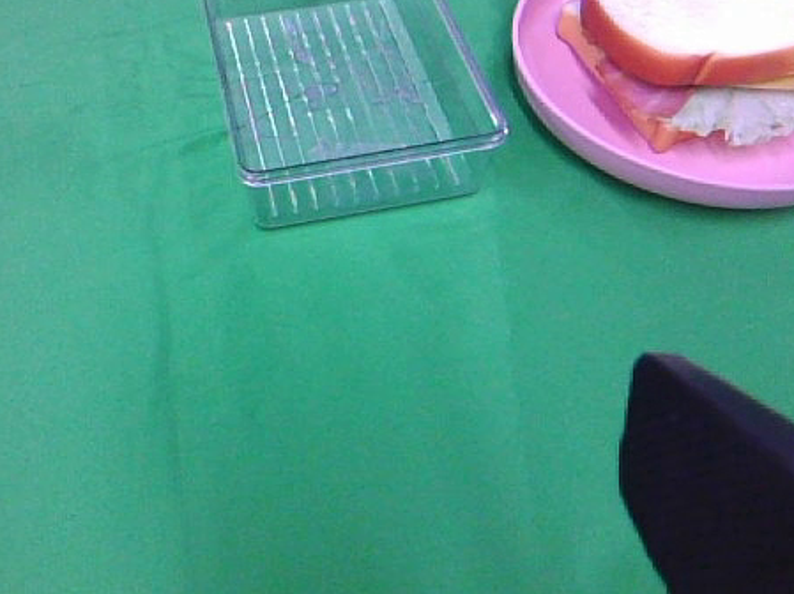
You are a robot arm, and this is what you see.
* **TCP advance needed to reach the bread slice at x=711, y=13:** 371 millimeters
* **the bread slice at x=711, y=13 horizontal offset from tool tip:** right 232 millimeters
